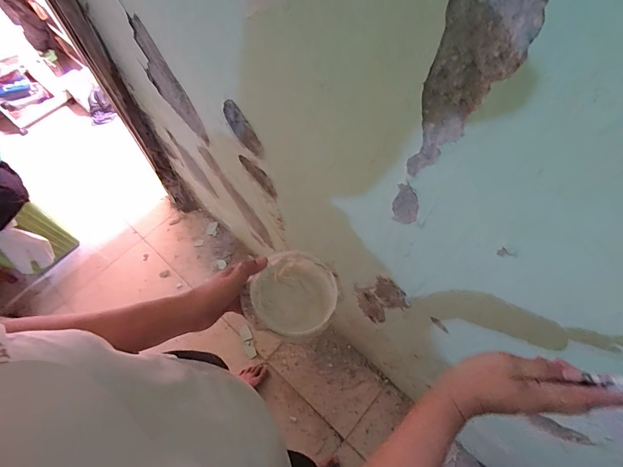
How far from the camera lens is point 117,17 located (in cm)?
82.6

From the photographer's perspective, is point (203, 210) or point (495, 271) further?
point (203, 210)

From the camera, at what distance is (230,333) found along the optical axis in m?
1.384

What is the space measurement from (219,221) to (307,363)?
0.736 metres

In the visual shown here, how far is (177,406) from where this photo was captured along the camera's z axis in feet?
1.049

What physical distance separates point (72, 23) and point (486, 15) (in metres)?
1.064

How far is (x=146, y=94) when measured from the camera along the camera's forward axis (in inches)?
42.13

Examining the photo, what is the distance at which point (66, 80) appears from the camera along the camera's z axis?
6.215 ft

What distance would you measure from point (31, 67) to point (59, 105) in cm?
22.2

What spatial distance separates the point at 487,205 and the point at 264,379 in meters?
1.173

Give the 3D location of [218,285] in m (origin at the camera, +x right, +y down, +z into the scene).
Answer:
(-0.122, 0.068, 0.459)

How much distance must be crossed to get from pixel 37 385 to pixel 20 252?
146.4 centimetres

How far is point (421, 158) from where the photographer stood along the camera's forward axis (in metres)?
0.398

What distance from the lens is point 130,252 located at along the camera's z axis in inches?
60.95

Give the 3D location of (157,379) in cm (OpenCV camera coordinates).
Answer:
(-14.4, 13.6, 32.5)

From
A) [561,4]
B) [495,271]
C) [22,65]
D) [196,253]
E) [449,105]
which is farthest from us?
[22,65]

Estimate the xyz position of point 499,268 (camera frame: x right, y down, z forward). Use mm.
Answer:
(230, 43, 426)

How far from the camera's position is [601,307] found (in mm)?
354

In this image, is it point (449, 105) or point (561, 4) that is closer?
point (561, 4)

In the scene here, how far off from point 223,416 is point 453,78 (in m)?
0.397

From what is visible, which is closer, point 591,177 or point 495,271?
point 591,177

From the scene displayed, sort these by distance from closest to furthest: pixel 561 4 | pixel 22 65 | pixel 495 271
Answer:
1. pixel 561 4
2. pixel 495 271
3. pixel 22 65

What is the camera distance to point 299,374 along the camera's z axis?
4.358 feet
